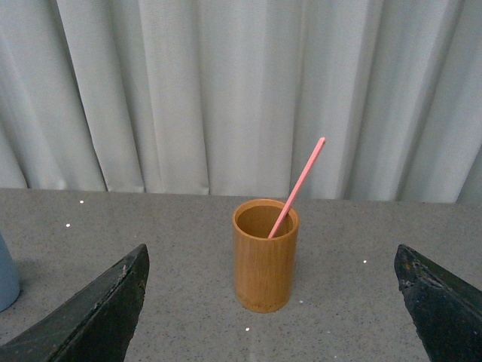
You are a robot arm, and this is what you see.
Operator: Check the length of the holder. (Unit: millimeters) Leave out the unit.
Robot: 148
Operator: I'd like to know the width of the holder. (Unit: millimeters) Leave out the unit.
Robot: 74
